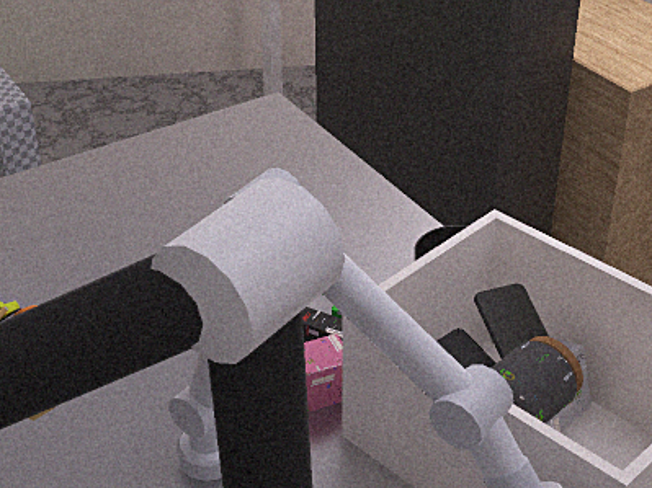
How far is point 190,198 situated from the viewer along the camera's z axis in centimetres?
203.0

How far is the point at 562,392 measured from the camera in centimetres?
136.8

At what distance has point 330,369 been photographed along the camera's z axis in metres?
1.575

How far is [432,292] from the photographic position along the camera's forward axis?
1.555 metres

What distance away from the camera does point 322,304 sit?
1792 millimetres

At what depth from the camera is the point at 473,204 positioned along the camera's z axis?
2765 mm

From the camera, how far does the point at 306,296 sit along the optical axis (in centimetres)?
91.6

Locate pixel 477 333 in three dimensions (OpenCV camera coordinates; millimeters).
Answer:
(218, 130, 1700)

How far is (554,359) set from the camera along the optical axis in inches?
54.11

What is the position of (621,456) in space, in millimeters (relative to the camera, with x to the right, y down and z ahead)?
(380, 274, 1538)

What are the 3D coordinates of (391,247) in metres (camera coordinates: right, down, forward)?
(0.106, 0.005, 1.910)

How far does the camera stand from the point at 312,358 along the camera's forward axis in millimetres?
1589
